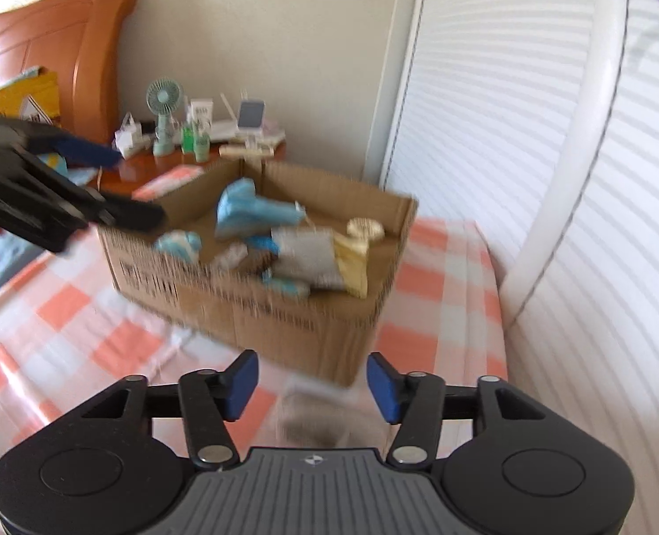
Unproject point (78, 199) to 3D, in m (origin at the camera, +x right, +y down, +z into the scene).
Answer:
(-0.115, -0.033, 0.118)

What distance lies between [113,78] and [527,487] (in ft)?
3.483

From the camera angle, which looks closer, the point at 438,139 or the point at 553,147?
the point at 553,147

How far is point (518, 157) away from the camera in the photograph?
406mm

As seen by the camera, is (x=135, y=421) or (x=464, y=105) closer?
(x=135, y=421)

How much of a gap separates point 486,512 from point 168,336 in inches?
10.80

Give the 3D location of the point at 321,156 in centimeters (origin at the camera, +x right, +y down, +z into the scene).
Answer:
(-2.4, -36.7, 104.8)

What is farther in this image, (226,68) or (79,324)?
(226,68)

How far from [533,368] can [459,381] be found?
13.6cm

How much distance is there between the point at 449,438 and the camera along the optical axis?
8.32 inches

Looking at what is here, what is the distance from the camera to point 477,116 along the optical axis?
51.2 centimetres

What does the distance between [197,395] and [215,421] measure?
0.050ft

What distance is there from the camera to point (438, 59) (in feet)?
2.098

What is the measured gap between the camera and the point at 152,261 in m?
0.231

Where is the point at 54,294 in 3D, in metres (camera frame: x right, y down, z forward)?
(-0.299, 0.026, 0.266)

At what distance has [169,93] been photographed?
0.697 metres

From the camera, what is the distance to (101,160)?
19.8 cm

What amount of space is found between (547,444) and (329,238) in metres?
0.296

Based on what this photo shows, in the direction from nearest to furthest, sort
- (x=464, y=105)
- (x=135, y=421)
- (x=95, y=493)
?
(x=95, y=493) → (x=135, y=421) → (x=464, y=105)

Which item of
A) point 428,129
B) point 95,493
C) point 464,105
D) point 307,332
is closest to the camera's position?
point 95,493

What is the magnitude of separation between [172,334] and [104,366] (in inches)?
2.74

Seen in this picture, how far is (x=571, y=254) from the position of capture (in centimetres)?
27.6

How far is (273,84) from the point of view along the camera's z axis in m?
0.882
